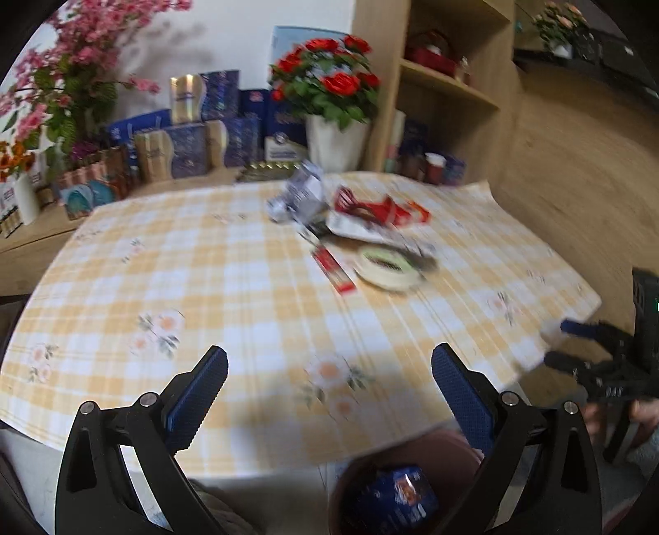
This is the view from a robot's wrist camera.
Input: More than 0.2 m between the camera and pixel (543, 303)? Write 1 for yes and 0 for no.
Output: 1
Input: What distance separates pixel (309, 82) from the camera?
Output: Approximately 0.454 m.
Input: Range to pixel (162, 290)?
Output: Approximately 0.260 m.
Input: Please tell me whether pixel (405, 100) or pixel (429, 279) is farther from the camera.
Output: Pixel (405, 100).
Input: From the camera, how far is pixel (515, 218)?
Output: Approximately 0.650 m.
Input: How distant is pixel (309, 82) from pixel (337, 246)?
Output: Approximately 0.405 m.
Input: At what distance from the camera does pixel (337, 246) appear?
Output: Approximately 0.370 m.
